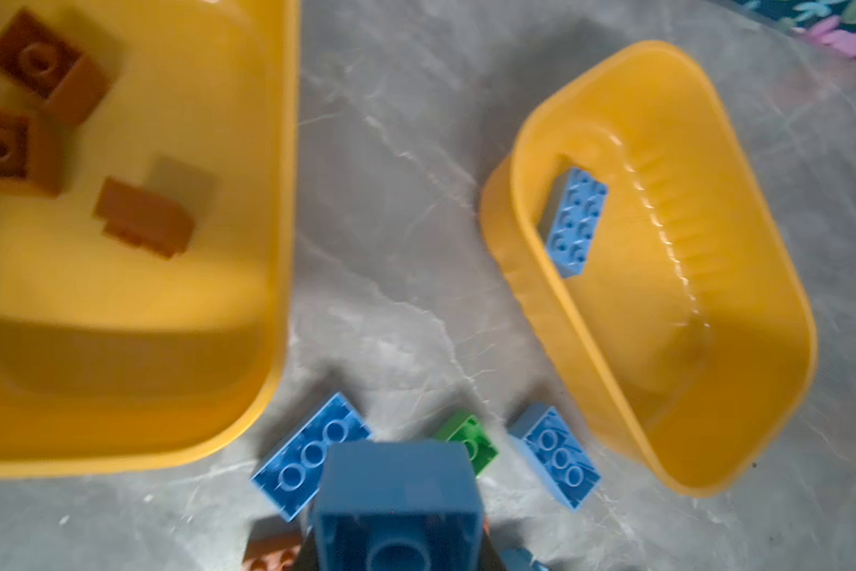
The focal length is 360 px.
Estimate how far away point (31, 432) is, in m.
0.158
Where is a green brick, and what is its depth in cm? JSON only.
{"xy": [463, 429], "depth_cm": 23.8}
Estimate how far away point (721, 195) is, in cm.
24.5
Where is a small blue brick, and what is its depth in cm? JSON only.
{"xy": [543, 439], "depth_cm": 25.3}
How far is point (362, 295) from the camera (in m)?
0.234
